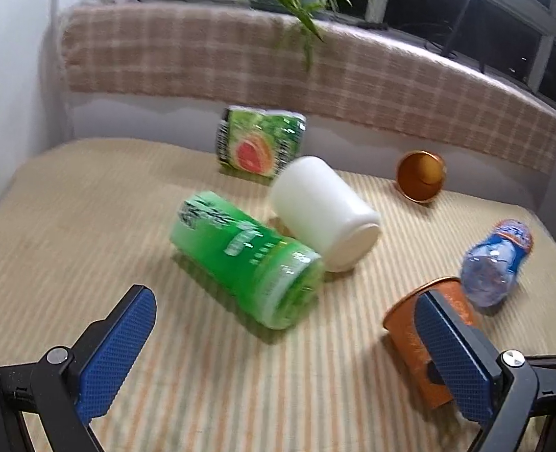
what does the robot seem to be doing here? picking up an object from the table
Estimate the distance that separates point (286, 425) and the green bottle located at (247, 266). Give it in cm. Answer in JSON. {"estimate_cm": 11.4}
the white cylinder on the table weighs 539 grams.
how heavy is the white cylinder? 539 grams
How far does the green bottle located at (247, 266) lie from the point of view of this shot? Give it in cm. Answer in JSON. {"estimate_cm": 21.2}
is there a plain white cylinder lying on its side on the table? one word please yes
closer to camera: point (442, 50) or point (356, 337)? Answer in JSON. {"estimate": "point (356, 337)"}
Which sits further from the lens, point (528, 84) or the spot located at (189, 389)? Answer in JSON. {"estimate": "point (528, 84)"}
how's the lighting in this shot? it's fairly bright and even, with only soft shadows on the table.
